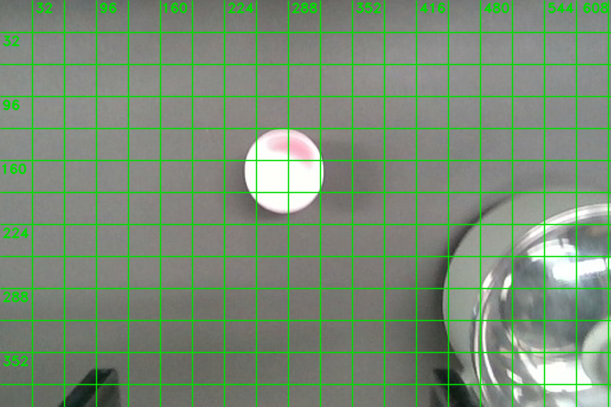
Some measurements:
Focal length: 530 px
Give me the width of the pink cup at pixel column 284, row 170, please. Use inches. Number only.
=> 3.1
